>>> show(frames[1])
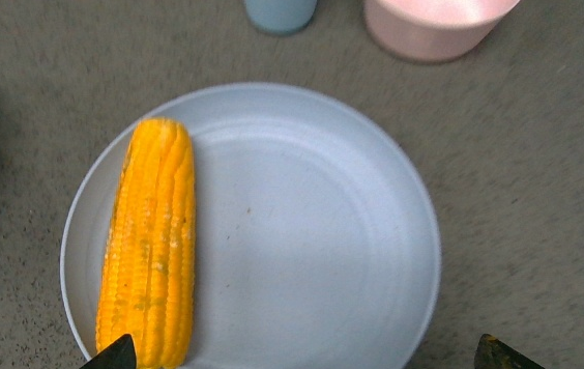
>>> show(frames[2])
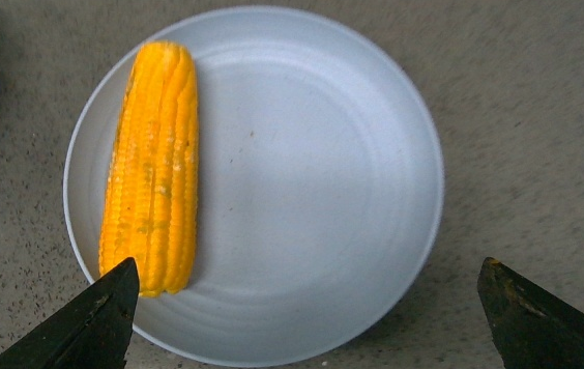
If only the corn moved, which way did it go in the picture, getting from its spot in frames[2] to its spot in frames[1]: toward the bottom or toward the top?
toward the bottom

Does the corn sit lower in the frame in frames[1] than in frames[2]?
yes

